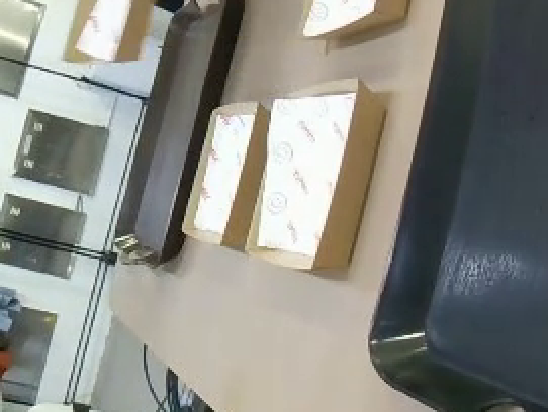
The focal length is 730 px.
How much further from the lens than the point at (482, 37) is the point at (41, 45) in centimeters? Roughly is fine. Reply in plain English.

By about 356cm.

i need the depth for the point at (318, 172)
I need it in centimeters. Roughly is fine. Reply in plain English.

That's 57cm.

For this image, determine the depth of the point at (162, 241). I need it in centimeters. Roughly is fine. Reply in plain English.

It's about 94cm away.

